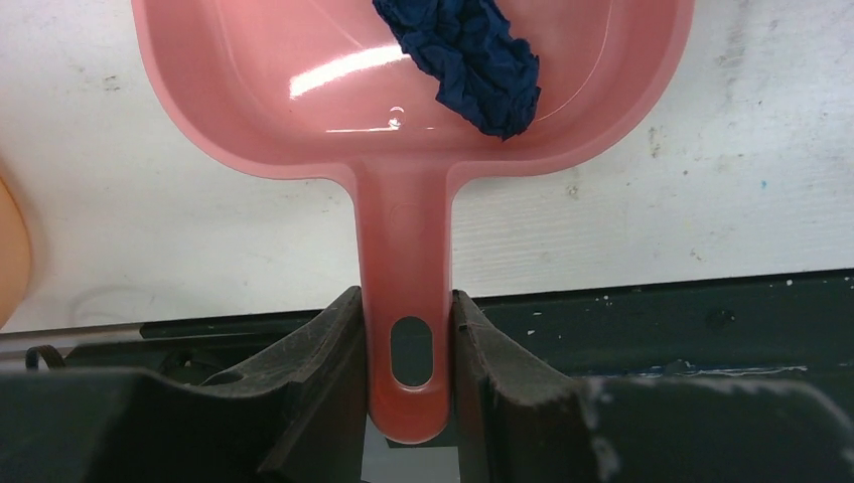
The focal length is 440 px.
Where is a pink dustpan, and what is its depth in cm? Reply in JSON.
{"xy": [292, 90], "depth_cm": 15.3}
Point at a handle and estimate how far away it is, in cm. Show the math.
Location: (404, 195)
Edge pixels: (403, 165), (403, 442)
Span in the image = 442 - 165 = 277 px
Real span ≈ 7.9 cm
Distance = focal length * real span / span in the image = 440 * 7.9 / 277 = 12.5 cm
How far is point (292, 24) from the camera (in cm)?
14.7
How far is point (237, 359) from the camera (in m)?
0.275
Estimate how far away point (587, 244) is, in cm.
21.3
